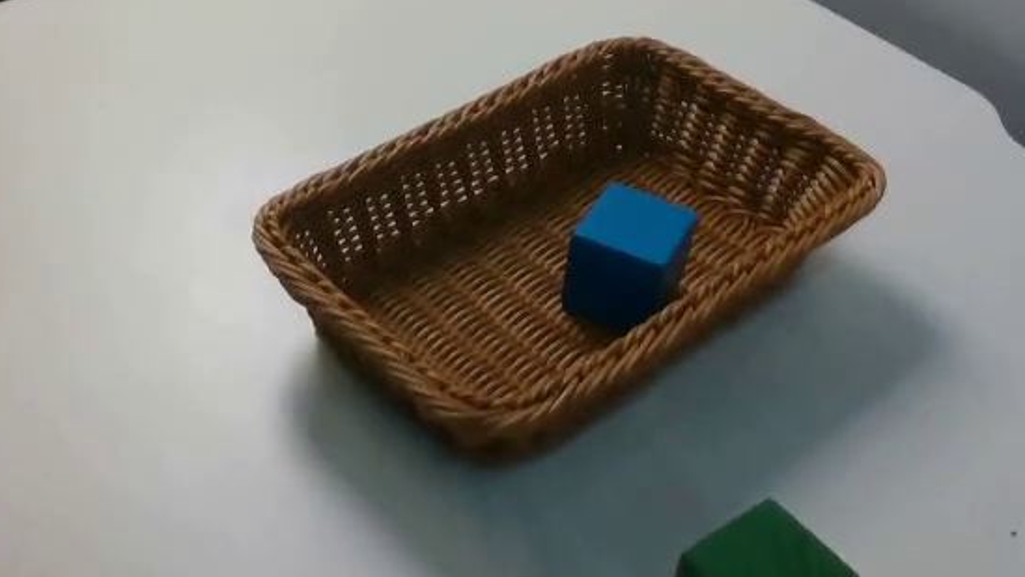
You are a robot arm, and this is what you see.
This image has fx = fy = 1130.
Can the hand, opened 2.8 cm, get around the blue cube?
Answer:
no
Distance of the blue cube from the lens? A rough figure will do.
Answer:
55 cm
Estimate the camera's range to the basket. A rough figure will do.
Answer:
63 cm
